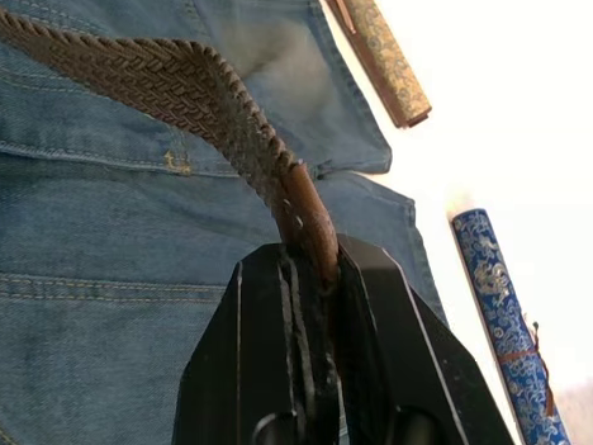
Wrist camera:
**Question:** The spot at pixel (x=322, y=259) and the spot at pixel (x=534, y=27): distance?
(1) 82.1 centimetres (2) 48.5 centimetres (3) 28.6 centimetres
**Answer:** 1

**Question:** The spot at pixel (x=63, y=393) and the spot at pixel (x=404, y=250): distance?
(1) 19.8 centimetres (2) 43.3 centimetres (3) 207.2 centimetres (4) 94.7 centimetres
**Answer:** 2

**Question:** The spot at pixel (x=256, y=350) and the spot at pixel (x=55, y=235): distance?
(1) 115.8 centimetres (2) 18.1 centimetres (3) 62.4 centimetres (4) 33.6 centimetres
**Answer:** 2

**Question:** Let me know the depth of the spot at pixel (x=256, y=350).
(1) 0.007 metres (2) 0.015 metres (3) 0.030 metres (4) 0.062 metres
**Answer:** 4

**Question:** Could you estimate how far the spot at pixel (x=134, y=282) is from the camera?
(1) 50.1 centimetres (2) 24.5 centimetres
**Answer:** 2

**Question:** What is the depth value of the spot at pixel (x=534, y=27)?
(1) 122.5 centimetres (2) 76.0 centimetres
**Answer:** 2

